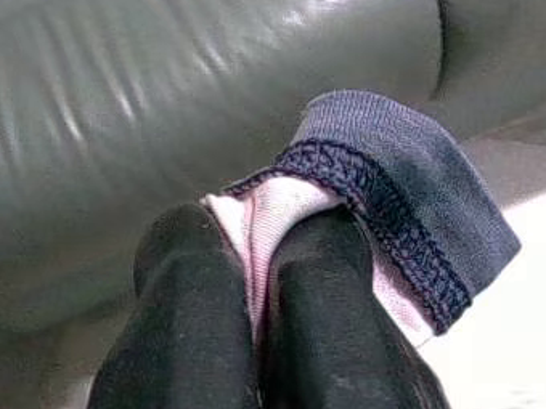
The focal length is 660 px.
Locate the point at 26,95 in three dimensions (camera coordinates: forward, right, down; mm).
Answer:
(510, -204, -90)

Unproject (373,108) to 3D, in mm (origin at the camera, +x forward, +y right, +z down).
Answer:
(95, 14, -14)

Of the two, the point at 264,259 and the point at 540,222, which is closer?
the point at 264,259

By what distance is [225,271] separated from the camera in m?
0.076

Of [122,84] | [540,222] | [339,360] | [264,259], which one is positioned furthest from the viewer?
[540,222]

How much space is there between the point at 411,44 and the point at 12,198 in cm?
35.5

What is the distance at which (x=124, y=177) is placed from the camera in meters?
0.516

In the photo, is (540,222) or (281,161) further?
(540,222)

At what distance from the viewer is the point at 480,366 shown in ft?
2.539

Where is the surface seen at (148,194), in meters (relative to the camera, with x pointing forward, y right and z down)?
(0.536, -0.106, -0.008)

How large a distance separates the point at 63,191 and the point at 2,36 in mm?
169

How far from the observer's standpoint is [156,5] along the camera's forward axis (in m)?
0.540

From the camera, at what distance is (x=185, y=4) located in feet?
1.755

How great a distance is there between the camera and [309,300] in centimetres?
6.9

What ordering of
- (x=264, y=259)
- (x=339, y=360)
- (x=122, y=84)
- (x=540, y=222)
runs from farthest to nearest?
(x=540, y=222), (x=122, y=84), (x=264, y=259), (x=339, y=360)

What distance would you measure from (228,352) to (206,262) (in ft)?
0.055

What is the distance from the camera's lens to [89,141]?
0.500 metres

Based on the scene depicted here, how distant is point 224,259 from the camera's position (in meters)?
0.080

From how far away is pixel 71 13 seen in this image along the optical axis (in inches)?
21.88

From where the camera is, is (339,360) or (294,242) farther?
(294,242)

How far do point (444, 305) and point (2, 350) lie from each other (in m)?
0.871

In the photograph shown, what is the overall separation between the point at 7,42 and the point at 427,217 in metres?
0.542

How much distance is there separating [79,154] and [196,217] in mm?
434
